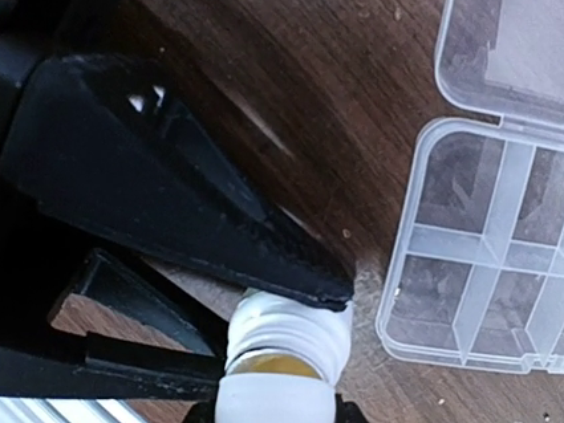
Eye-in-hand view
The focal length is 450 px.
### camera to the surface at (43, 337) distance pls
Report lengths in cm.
8.4cm

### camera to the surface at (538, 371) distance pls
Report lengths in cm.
13.2cm

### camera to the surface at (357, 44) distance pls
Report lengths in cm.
10.8cm

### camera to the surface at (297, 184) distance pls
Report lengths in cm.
12.4cm

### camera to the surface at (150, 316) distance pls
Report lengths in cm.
12.3cm

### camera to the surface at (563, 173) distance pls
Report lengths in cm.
10.8cm

